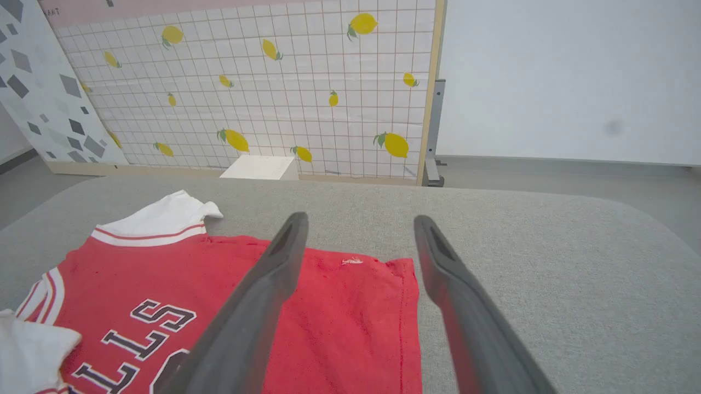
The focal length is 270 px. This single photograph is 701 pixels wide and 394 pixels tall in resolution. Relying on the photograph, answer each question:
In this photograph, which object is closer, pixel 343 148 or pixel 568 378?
pixel 568 378

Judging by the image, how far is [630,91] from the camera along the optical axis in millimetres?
846

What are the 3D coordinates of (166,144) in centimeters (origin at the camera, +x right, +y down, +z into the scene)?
(-74.4, -21.0, 107.9)

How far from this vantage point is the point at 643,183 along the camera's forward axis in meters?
0.981

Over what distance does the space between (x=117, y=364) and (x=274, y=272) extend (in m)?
0.280

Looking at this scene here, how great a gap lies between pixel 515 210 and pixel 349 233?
0.240 metres

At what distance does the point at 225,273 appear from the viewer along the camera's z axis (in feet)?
1.019

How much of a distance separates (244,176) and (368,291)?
0.758 meters

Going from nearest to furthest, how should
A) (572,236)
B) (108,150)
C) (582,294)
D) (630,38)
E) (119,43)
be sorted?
(582,294)
(572,236)
(630,38)
(119,43)
(108,150)

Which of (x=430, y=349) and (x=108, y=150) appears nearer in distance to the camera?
(x=430, y=349)

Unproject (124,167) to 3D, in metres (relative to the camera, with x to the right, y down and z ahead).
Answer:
(-1.025, -0.132, 1.196)

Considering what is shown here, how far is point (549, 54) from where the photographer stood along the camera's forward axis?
0.832 meters

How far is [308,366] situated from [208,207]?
0.883 feet

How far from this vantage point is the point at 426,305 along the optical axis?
0.268m

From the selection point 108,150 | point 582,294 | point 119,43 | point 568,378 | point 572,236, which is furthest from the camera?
point 108,150

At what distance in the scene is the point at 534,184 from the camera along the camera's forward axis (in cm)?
102.9

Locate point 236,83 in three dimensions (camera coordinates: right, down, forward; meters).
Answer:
(-0.376, -0.366, 0.878)

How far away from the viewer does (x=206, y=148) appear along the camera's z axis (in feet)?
3.458

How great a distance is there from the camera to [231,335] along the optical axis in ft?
0.199

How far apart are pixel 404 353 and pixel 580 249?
0.255m

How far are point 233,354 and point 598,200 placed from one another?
21.46 inches

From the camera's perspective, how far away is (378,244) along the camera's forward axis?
339 millimetres

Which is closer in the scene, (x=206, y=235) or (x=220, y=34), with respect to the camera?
(x=206, y=235)
